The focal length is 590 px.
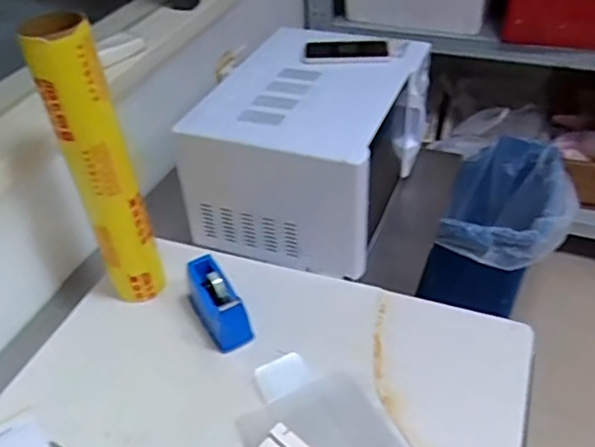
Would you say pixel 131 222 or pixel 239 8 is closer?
pixel 131 222

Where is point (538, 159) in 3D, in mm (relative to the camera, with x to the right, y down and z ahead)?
(706, -187, 1716)

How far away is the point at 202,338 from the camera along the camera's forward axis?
0.929 metres

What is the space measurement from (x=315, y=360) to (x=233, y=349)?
262 mm

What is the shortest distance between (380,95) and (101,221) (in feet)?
1.717

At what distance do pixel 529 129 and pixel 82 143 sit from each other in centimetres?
165.5

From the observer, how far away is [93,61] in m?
0.733

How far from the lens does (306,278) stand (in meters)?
1.042

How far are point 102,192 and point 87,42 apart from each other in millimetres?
223

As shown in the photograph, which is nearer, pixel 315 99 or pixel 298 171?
pixel 298 171

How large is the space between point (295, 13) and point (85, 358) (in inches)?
51.04

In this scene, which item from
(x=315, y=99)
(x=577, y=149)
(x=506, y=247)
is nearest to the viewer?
(x=315, y=99)

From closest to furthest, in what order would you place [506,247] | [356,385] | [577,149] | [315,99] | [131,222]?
[356,385]
[131,222]
[315,99]
[506,247]
[577,149]

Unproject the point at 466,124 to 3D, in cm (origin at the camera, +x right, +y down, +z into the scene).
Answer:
(56.1, -33.0, 194.8)

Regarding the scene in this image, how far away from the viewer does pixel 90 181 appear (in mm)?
831

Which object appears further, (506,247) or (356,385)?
(506,247)

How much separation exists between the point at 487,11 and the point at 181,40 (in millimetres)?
850

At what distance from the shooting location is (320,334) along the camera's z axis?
1094 millimetres

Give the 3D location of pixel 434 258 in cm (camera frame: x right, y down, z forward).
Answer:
(36.8, 9.4, 157.6)

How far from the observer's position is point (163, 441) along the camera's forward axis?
793 mm

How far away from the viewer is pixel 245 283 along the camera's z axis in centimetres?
108.0

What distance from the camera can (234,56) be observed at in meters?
1.478

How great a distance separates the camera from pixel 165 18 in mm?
1328
